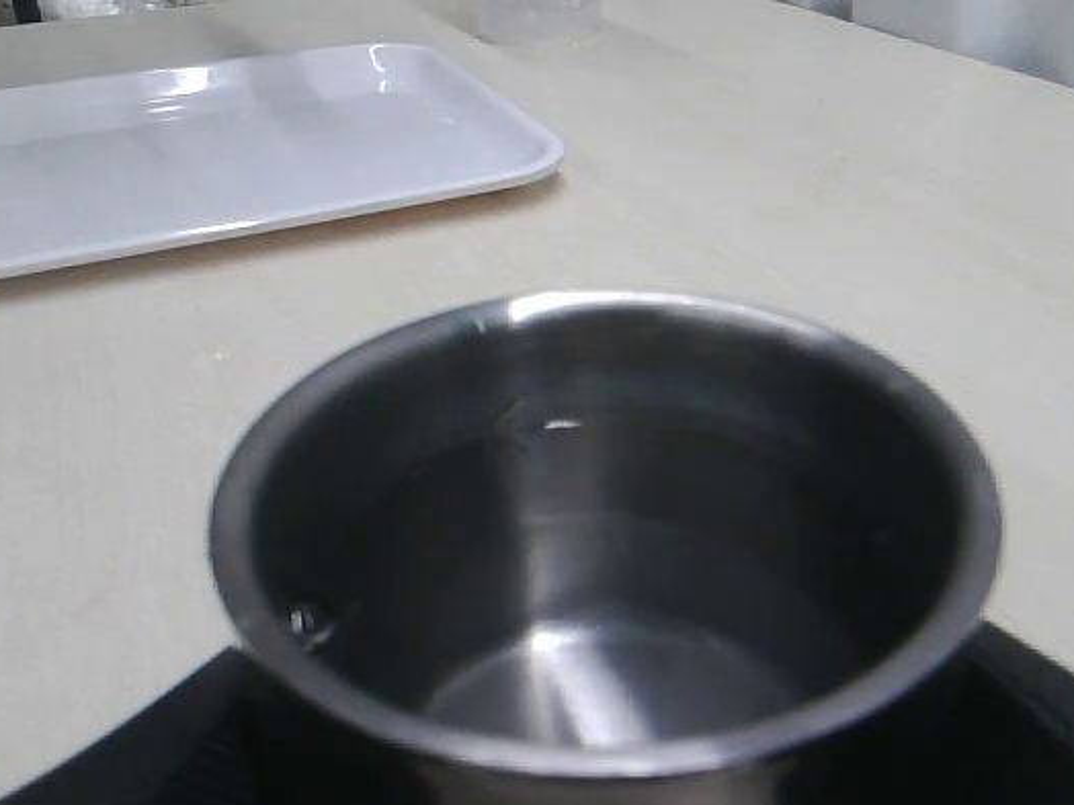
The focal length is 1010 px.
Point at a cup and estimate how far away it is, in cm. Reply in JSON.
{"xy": [601, 582], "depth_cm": 14.7}
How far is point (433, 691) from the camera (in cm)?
14.0
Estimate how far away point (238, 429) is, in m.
0.250
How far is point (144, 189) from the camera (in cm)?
38.1
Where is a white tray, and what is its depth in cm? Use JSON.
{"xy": [33, 179], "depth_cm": 39.0}
